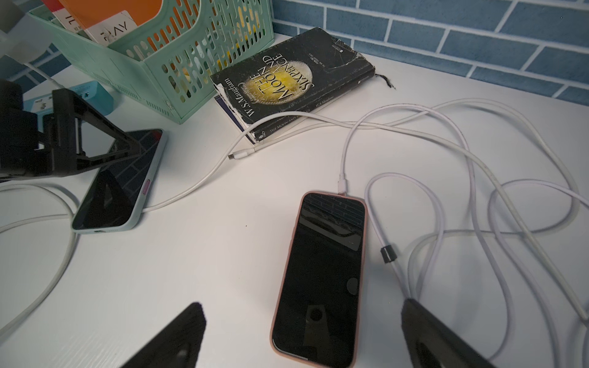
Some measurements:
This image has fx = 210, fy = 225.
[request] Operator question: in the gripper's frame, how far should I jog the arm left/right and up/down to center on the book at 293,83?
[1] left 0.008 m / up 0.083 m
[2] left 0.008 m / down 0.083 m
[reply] 1
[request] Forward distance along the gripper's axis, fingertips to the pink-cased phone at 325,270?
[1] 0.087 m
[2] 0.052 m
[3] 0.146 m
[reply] 1
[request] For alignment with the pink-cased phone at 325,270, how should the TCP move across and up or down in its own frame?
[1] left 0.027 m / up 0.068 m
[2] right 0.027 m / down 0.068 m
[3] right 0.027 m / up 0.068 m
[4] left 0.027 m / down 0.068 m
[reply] 2
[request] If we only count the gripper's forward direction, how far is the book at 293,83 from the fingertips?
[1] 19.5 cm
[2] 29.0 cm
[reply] 2
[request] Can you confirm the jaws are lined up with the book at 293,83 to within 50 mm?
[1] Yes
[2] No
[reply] 2
